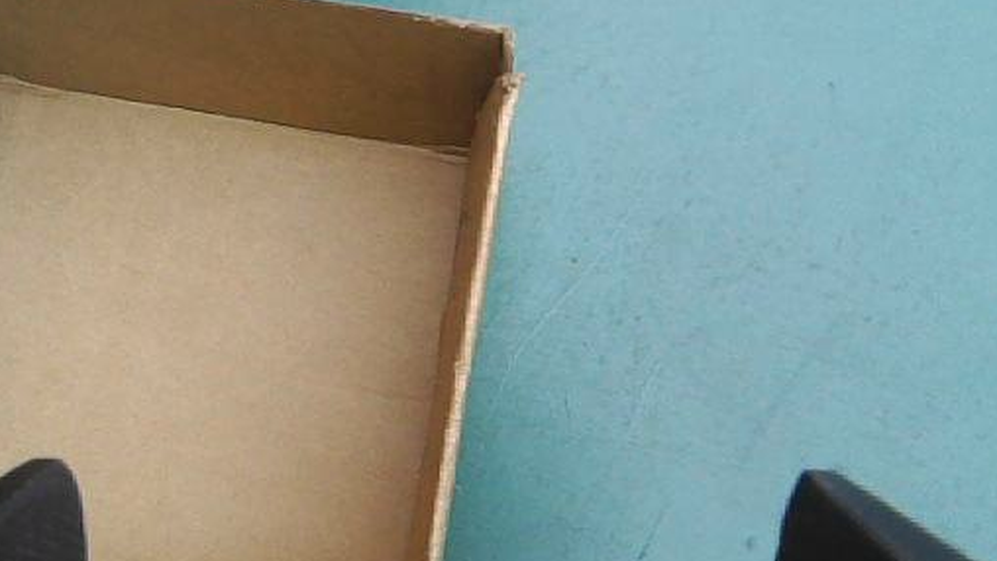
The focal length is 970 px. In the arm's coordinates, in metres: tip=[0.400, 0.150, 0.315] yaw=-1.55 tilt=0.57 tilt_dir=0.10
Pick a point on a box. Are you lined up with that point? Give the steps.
Box: at (177, 259)
Going straight down, the gripper lands at: (453, 499)
Offset right in the picture ≈ -0.101 m
Offset up in the picture ≈ 0.084 m
Picture right, in the arm's axes = (cos(yaw), sin(yaw)) = (cos(-1.55), sin(-1.55)) = (0.021, -1.000)
Picture up, in the arm's axes = (-sin(yaw), cos(yaw)) = (1.000, 0.021)
Move = offset right * picture right + offset up * picture up = -0.101 * (0.021, -1.000) + 0.084 * (1.000, 0.021) = (0.082, 0.103) m
New position = tip + move = (0.400, 0.150) + (0.082, 0.103) = (0.482, 0.253) m
Length of the move = sqrt(0.082^2 + 0.103^2) = 0.132 m
Lined up (within 0.02 m)? 0.132 >= 0.02, so no
